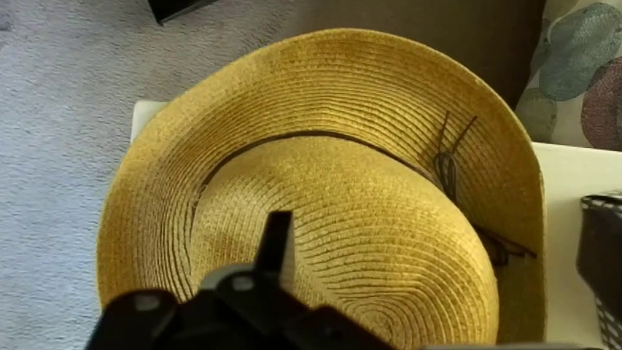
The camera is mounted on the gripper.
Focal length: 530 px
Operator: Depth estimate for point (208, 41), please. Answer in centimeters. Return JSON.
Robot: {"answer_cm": 107.5}
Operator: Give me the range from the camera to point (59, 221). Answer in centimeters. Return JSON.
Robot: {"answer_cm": 112.6}
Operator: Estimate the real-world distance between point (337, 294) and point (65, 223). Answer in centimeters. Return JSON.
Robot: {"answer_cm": 98.9}
